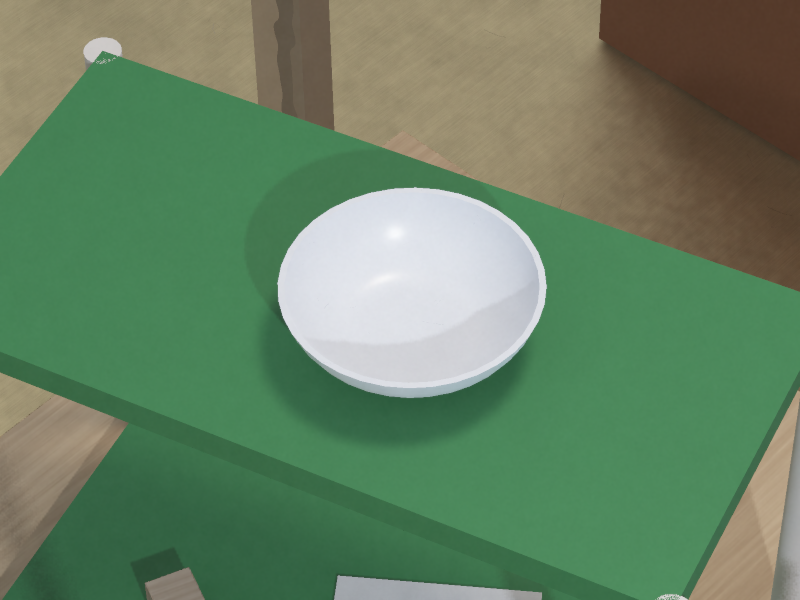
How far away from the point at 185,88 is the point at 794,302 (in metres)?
0.318

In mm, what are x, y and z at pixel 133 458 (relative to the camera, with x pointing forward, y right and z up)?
(1579, -148, -88)

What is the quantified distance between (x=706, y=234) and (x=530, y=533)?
1.560 meters

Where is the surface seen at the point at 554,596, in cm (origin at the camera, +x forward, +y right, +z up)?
(151.2, 8.2, -15.8)

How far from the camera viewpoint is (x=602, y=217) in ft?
9.032

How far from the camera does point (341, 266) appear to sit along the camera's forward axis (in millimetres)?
1289

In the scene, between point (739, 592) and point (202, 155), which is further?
point (739, 592)

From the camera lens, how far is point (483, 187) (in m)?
1.339

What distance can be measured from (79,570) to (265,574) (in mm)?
100

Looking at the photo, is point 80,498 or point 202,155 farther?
point 80,498

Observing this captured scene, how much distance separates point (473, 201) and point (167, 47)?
1671 mm

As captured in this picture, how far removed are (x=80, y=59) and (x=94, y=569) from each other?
4.742 ft

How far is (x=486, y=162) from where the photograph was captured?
9.201ft

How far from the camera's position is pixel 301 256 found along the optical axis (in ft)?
4.173

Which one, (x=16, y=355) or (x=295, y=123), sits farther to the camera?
(x=295, y=123)

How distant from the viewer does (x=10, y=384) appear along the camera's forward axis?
2622mm

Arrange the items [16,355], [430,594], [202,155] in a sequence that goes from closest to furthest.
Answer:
1. [16,355]
2. [202,155]
3. [430,594]

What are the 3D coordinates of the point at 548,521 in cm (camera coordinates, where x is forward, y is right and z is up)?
(120.8, 6.3, -9.4)

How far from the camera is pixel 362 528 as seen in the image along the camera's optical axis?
1544 millimetres

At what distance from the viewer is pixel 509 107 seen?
9.367 feet

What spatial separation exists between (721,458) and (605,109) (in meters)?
1.644

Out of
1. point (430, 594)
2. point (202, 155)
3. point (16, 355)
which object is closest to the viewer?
point (16, 355)

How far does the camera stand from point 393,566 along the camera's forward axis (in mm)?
1527
